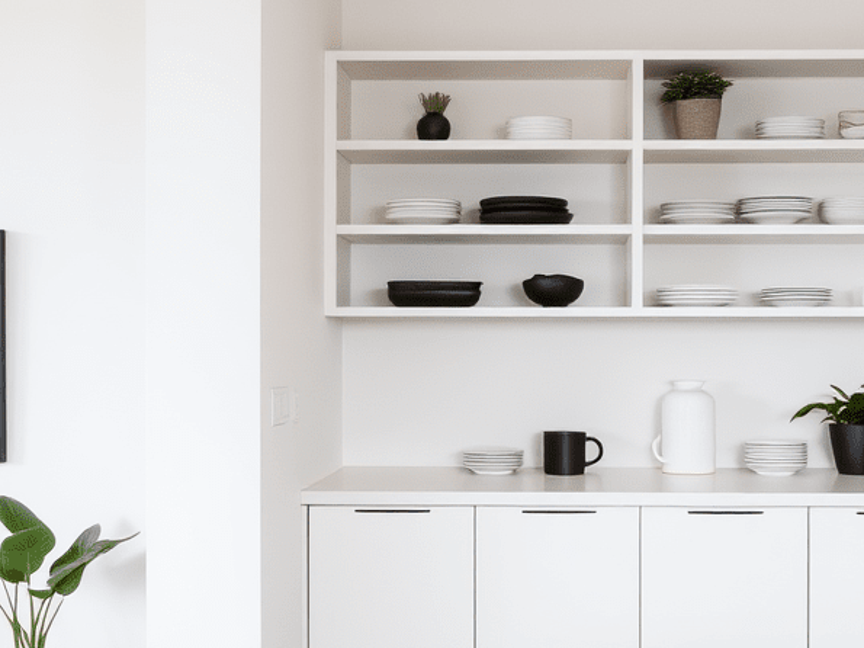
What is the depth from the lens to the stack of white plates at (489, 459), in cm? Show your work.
Edge pixels: (462, 461), (523, 461)
Physical span across the line of sight ≈ 18.1 cm
Apparent span = 523 - 462 = 61 px
Focal length ≈ 1450 px
Depth = focal length × physical span / apparent span = 1450 × 18.1 / 61 = 430.2 cm
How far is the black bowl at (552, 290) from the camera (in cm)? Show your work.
Edge pixels: (522, 286), (584, 287)
Physical span across the line of sight ≈ 18.5 cm
Apparent span = √((584 - 522)² + (287 - 286)²) = 62 px
Depth = focal length × physical span / apparent span = 1450 × 18.5 / 62 = 432.7 cm
